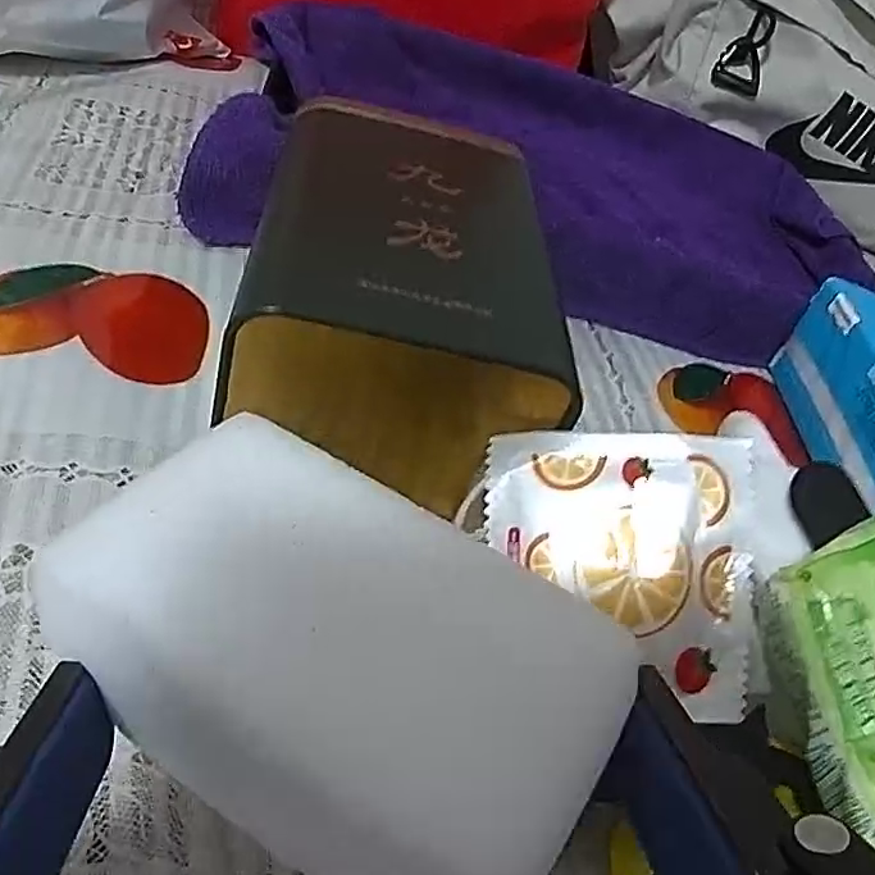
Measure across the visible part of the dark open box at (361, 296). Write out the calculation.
Physical span: about 7.6 cm
Edge pixels: (247, 262), (572, 361)
Span in the image = sqrt((572 - 247)^2 + (361 - 262)^2) = 340 px
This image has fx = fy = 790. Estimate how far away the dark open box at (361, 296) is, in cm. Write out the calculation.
Depth = focal length * physical span / span in the image = 790 * 7.6 / 340 = 17.7 cm
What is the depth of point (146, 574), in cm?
10.4
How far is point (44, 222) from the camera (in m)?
0.260
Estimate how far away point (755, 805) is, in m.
0.074
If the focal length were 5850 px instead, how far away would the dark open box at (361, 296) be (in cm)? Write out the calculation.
Depth = focal length * physical span / span in the image = 5850 * 7.6 / 340 = 130.8 cm
